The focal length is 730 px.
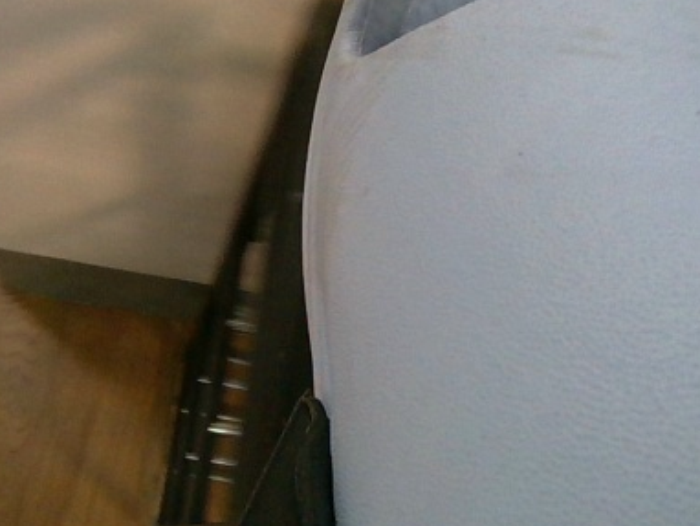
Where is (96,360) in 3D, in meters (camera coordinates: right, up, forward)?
(-0.254, -0.097, 0.707)

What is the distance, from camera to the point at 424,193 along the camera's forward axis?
0.08m

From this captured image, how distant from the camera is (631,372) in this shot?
65 millimetres

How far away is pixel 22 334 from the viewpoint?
0.70m

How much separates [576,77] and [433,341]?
0.094 ft

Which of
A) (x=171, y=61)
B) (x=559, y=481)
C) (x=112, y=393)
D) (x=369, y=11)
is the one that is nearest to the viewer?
(x=559, y=481)

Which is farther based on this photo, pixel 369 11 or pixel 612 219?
pixel 369 11

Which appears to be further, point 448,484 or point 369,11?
point 369,11

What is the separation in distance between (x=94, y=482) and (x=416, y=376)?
66.8 centimetres

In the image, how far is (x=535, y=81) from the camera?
74 mm

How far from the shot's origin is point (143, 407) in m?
0.70

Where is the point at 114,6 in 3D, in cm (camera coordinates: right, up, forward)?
(-10.9, 11.9, 32.9)

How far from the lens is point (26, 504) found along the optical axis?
0.64 meters

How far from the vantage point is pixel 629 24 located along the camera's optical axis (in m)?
0.07

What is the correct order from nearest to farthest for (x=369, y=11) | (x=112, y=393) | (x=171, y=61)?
1. (x=369, y=11)
2. (x=171, y=61)
3. (x=112, y=393)

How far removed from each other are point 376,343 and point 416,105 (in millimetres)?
26

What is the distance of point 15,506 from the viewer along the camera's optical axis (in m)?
0.64

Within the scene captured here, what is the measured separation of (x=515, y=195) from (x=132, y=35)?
32.0cm

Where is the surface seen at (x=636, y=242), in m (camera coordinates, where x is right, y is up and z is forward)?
(0.025, 0.002, 0.067)

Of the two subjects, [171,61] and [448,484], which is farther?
[171,61]

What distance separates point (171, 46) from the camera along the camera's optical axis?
35.4 centimetres

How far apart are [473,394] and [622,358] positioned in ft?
0.04
